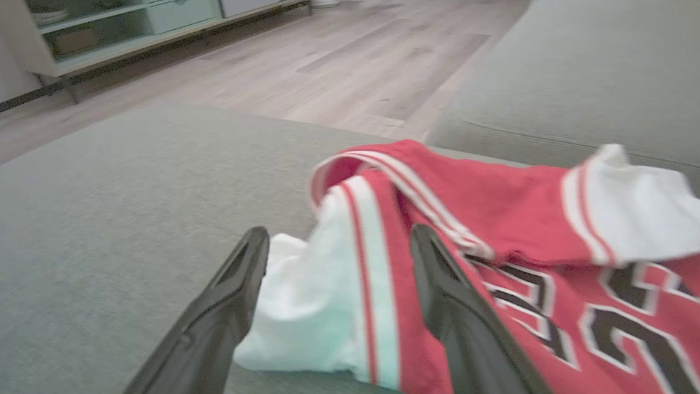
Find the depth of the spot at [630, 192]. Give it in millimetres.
around 240 millimetres
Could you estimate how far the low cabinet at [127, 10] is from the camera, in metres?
around 1.655 metres
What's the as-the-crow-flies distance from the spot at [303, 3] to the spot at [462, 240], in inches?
around 129.6 inches
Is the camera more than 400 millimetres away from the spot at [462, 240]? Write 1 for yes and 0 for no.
0
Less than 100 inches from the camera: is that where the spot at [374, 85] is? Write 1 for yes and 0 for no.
1
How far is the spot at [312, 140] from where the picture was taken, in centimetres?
around 37.0 centimetres
